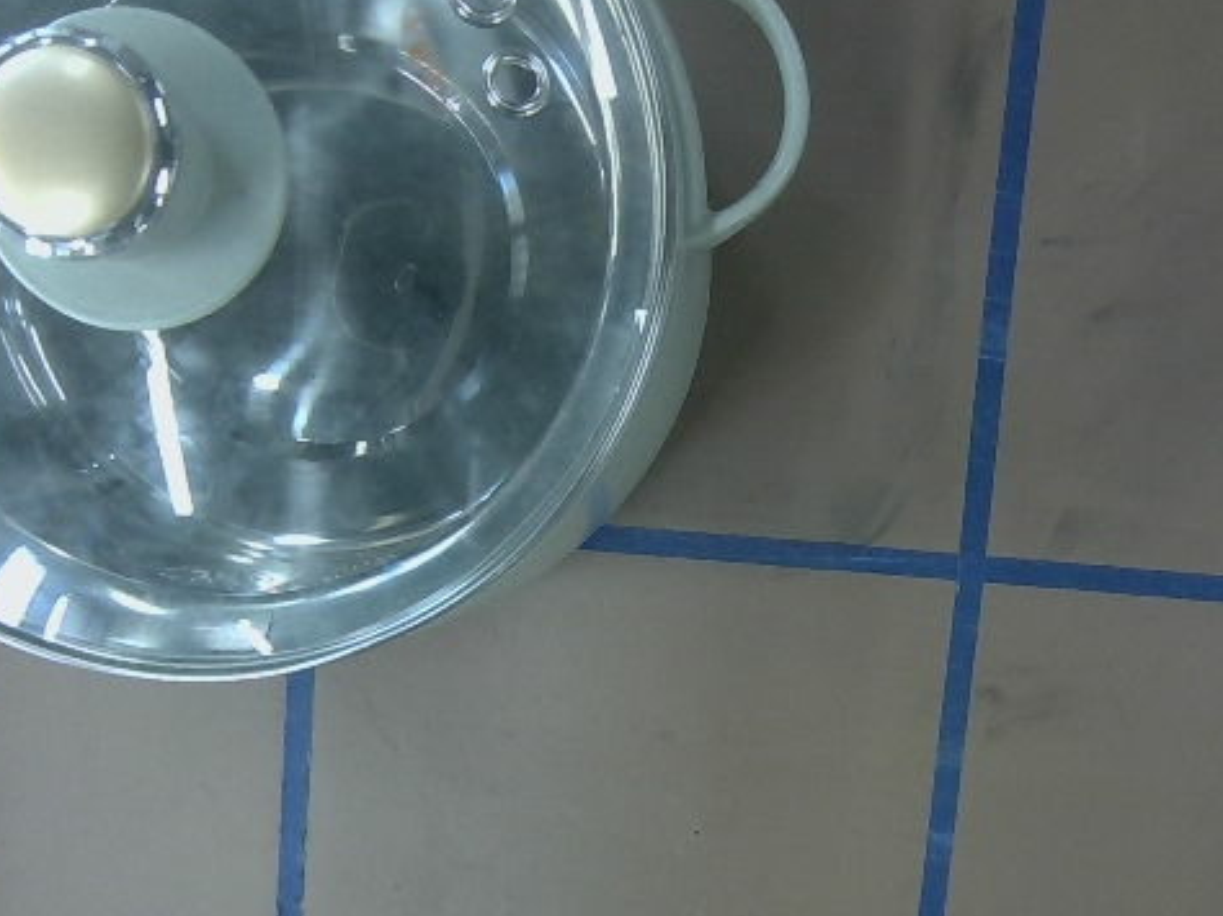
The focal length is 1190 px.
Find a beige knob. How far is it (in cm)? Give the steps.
Position in the image: (58, 127)
Endpoints: (60, 45), (60, 238)
Apparent size = 238 - 45 = 193 px
Real size ~ 3.7 cm
Depth = focal length * real size / apparent size = 1190 * 3.7 / 193 = 22.8 cm
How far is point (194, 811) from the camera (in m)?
0.447
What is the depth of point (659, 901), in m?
0.453
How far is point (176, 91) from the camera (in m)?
0.247
